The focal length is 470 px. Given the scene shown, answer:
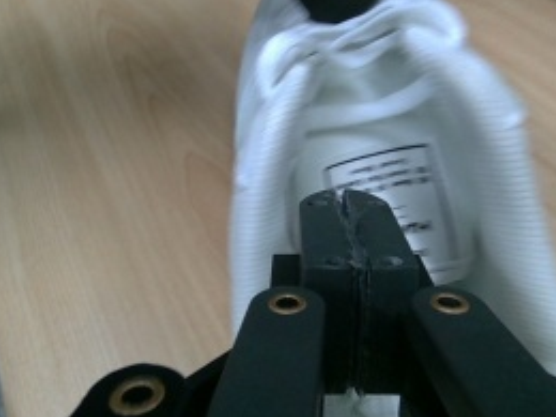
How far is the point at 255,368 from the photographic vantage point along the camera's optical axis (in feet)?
0.19

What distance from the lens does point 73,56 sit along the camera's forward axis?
1.084ft

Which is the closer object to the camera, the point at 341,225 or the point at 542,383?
the point at 542,383

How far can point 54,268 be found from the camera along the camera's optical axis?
9.47 inches

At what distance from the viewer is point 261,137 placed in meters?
0.12

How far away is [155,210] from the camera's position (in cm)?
24.1

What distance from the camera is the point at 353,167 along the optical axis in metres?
0.13

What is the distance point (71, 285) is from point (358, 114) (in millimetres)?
171

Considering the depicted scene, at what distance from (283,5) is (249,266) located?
0.10m

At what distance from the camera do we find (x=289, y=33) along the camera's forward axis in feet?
0.51

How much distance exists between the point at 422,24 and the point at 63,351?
0.20m

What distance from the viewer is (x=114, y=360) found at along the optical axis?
206 millimetres

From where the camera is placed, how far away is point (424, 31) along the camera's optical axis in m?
0.14

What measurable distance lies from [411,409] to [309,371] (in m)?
0.03

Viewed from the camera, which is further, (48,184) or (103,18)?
(103,18)

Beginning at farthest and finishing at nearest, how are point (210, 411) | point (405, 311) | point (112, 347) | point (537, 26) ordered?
point (537, 26), point (112, 347), point (405, 311), point (210, 411)

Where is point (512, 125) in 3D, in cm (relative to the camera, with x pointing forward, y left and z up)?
(10.6, -5.5, 2.0)

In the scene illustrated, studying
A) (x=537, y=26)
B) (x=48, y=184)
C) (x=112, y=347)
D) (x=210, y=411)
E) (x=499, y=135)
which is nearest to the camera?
(x=210, y=411)

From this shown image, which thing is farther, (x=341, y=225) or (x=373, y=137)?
(x=373, y=137)

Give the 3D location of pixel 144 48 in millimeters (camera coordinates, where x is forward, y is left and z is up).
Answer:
(313, 89, 107)

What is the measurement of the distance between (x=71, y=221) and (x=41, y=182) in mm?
41

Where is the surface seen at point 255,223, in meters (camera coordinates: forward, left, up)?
(0.119, 0.006, -0.004)

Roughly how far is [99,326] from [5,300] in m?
0.06
